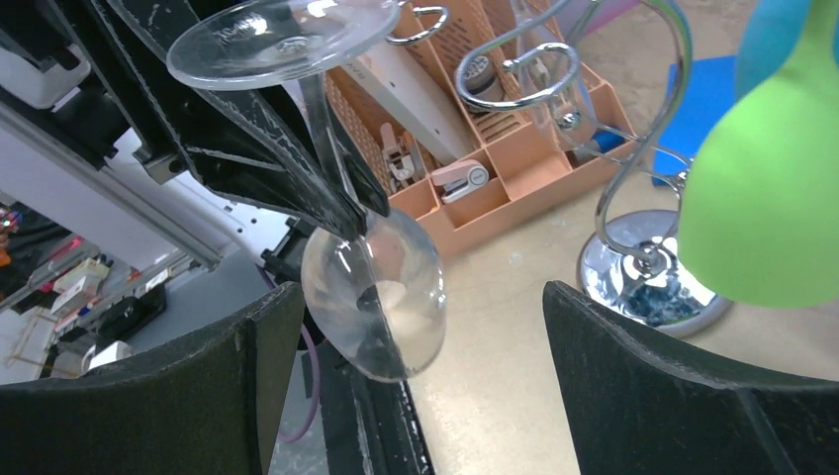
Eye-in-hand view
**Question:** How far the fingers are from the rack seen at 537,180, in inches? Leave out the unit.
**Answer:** 17.6

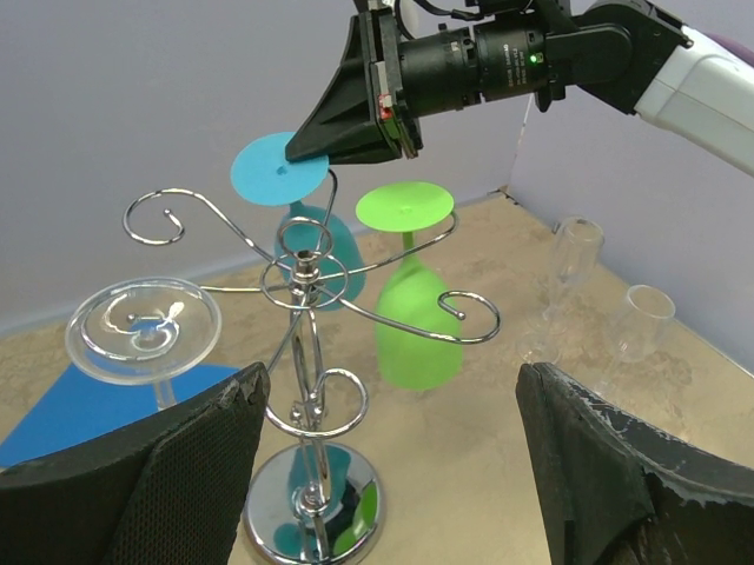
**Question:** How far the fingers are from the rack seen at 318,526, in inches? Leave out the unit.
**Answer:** 16.7

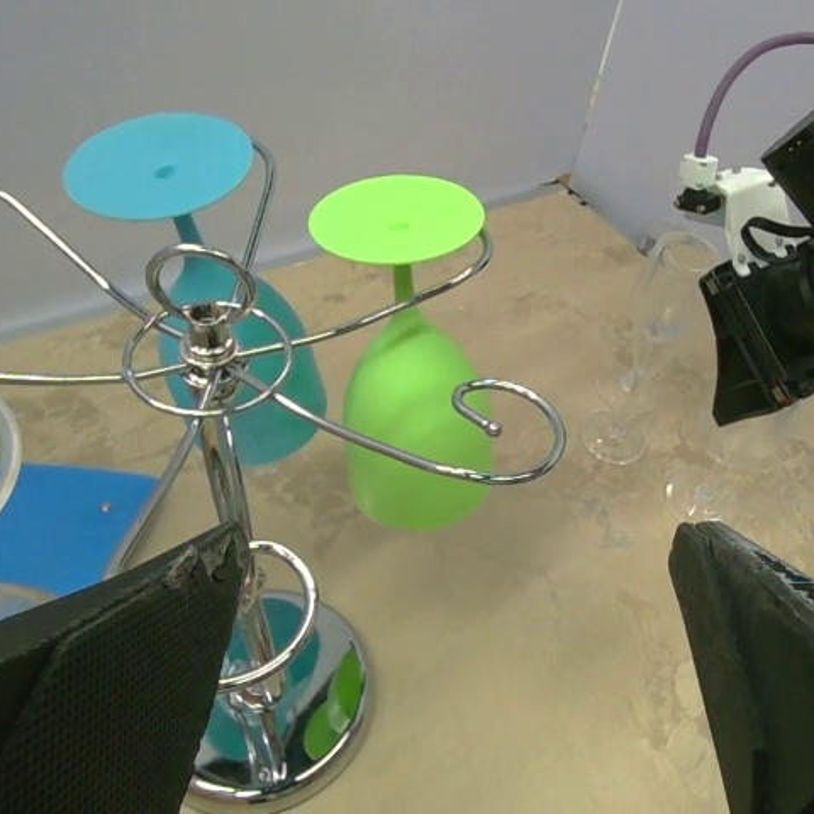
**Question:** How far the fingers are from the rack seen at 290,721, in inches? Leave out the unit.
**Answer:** 15.1

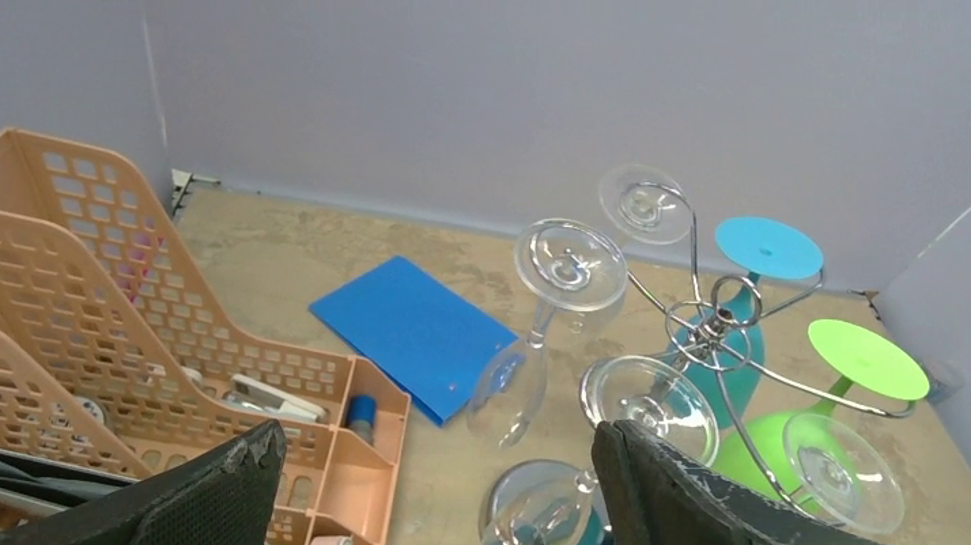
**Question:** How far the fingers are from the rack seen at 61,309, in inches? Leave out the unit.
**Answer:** 15.8

